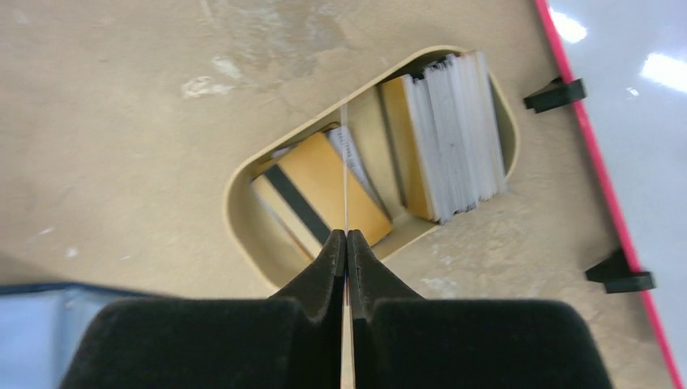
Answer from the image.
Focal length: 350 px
Operator: Where along the depth axis is the point at [455, 91], counting from the camera? Measure in centimeters.
Robot: approximately 20 centimeters
Operator: please estimate depth for the point at [429, 354]
Measure in centimeters.
Robot: approximately 3 centimeters
Operator: What is the direct line distance between the point at [523, 215] and the point at [455, 91]? Measure in centimeters.
Robot: approximately 13 centimeters
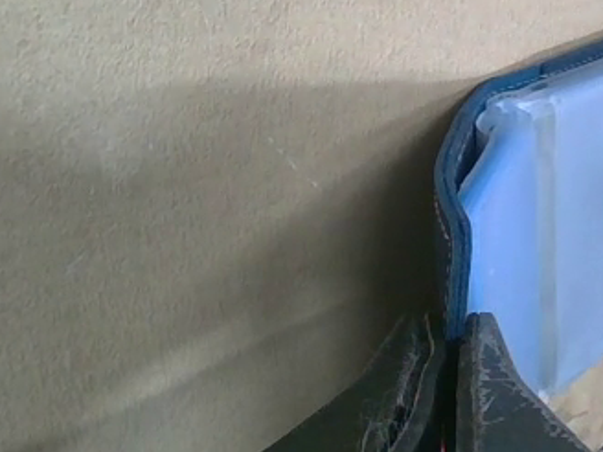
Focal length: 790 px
Operator: Where along the depth axis is the point at [256, 70], counting from the camera? Measure in centimeters.
Robot: approximately 15 centimeters
Operator: please estimate depth for the point at [125, 61]
Measure in centimeters.
Robot: approximately 13 centimeters
Operator: What is the direct line distance between the point at [368, 199] and the point at [313, 265]? Measure in centimeters.
Robot: approximately 2 centimeters
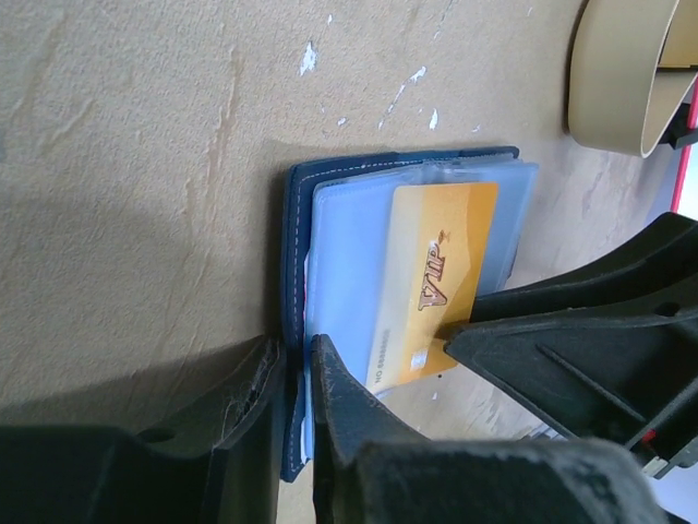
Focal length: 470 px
Operator: Where along the depth axis is the point at [43, 204], counting from the camera? Measure in centimeters.
Robot: approximately 9 centimeters
Operator: please estimate depth for the point at [21, 411]
Measure in centimeters.
Robot: approximately 9 centimeters
Operator: What is the direct line distance between the point at [639, 67] and the point at [424, 359]? Measure in centimeters.
Robot: approximately 18 centimeters
